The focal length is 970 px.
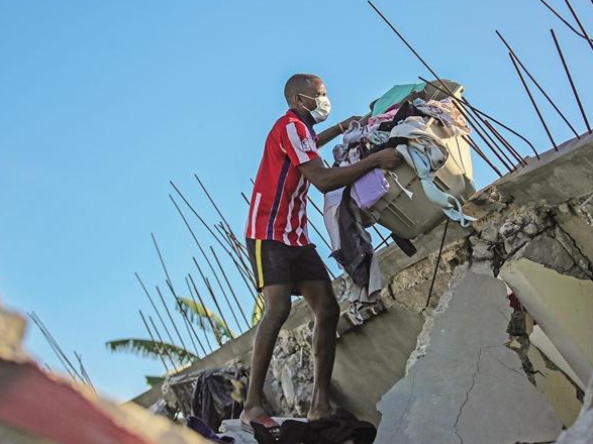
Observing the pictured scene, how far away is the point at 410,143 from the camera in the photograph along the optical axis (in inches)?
187

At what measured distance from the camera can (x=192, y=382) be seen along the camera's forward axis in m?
6.83

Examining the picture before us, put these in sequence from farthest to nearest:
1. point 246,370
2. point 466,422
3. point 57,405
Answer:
1. point 246,370
2. point 466,422
3. point 57,405

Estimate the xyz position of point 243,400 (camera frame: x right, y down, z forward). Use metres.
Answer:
(-0.34, 1.14, 6.16)

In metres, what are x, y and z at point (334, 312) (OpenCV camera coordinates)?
(0.20, 0.46, 4.95)

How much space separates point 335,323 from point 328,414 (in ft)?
1.52

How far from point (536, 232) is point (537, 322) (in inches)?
20.7

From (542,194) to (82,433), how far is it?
11.4ft

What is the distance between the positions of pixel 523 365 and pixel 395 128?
4.32 ft

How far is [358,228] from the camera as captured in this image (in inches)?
198

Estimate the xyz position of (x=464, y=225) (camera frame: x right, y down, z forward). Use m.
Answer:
(0.81, 0.02, 4.70)

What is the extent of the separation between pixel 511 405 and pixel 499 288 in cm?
65

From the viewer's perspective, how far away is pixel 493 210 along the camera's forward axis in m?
4.98

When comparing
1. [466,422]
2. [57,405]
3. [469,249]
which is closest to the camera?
[57,405]

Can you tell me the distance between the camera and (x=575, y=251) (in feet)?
15.5

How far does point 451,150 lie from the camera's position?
16.2 ft

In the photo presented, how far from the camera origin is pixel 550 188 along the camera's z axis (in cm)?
474

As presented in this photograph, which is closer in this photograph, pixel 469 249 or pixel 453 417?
pixel 453 417

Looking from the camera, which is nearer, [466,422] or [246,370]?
[466,422]

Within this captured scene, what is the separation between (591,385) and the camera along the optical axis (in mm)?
2711

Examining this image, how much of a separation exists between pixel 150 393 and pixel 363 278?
3073 mm

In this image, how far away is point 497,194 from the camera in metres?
4.93

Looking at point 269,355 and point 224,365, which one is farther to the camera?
point 224,365
